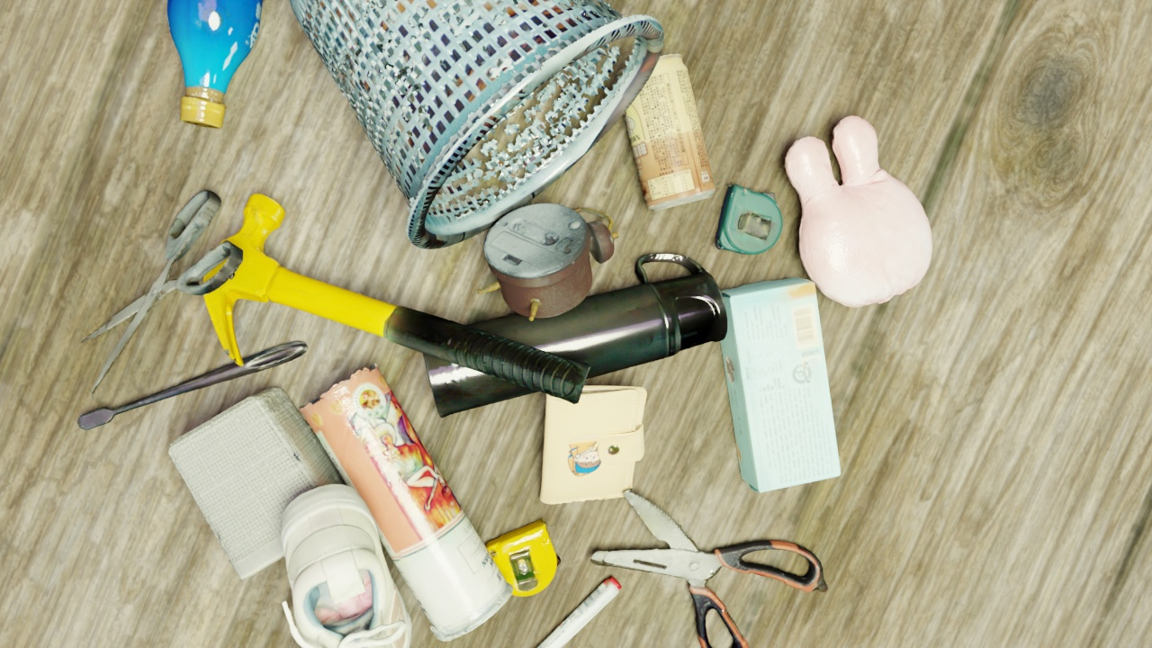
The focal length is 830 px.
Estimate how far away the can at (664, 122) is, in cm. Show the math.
Edges: (660, 56), (693, 202)
Actual size parallel to the image plane: about 12.2 cm
Apparent size = sqrt((693 - 660)^2 + (202 - 56)^2) = 150 px
Distance from the camera = focal length * actual size / apparent size = 830 * 12.2 / 150 = 67.5 cm
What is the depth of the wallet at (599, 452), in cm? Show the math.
Edges: (592, 385), (592, 500)
Actual size parallel to the image plane: about 9.5 cm
Apparent size = 500 - 385 = 115 px
Distance from the camera = focal length * actual size / apparent size = 830 * 9.5 / 115 = 68.6 cm
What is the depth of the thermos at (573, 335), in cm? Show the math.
Edges: (429, 379), (719, 287)
Actual size parallel to the image plane: about 25.0 cm
Apparent size = sqrt((719 - 429)^2 + (379 - 287)^2) = 304 px
Distance from the camera = focal length * actual size / apparent size = 830 * 25.0 / 304 = 68.3 cm
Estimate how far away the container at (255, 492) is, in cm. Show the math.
Edges: (201, 423), (281, 559)
Actual size parallel to the image plane: about 12.2 cm
Apparent size = sqrt((281 - 201)^2 + (559 - 423)^2) = 158 px
Distance from the camera = focal length * actual size / apparent size = 830 * 12.2 / 158 = 64.1 cm
